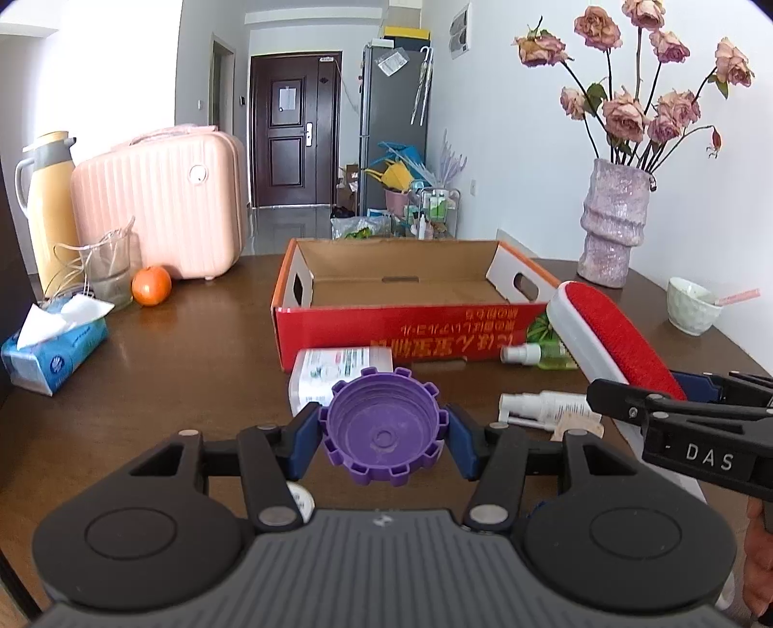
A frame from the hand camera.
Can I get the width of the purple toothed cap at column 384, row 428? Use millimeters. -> Around 46 mm, I'd say.
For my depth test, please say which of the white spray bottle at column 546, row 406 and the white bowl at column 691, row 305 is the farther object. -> My answer is the white bowl.
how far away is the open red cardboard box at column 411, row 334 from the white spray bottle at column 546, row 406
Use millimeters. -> About 143 mm, straight-line.
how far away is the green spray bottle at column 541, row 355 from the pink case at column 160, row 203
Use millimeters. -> About 558 mm apart.
